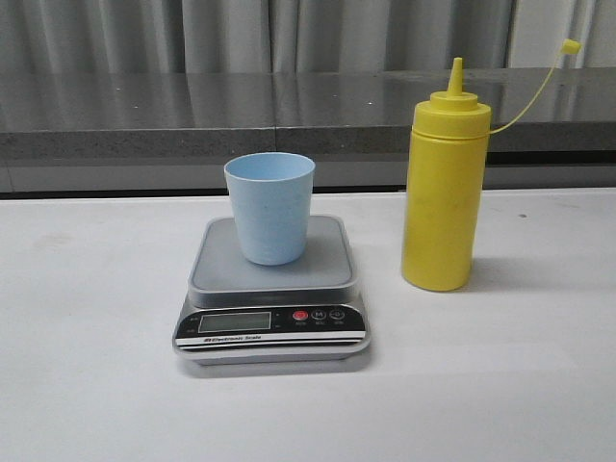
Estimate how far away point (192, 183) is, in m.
0.669
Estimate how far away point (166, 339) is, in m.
0.380
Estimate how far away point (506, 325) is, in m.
0.387
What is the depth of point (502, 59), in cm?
119.8
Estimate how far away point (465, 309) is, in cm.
41.0
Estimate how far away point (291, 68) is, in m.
1.198
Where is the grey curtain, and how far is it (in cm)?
(38, 37), 126.4 cm
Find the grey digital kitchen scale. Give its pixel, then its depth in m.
(239, 310), 0.377 m
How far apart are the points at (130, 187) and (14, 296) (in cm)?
26.6
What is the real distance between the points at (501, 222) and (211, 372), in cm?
39.7
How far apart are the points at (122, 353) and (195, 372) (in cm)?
6.5
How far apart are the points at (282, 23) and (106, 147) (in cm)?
69.9
